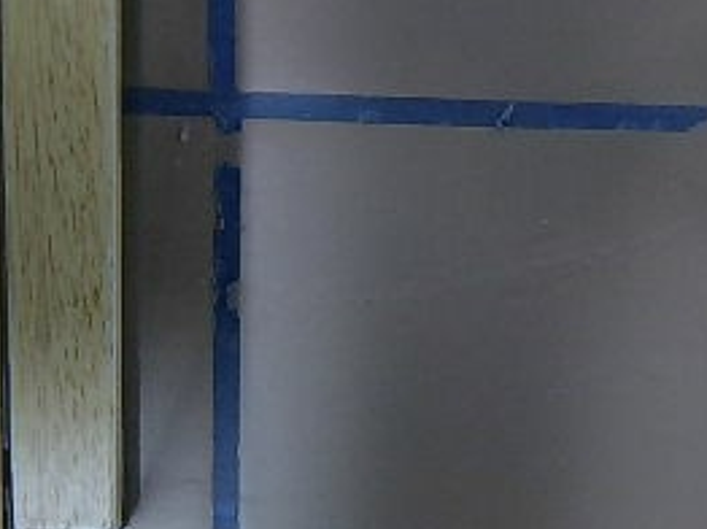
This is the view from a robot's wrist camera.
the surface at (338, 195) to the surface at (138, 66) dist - 86 mm
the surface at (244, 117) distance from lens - 476 mm
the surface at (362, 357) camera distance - 485 mm
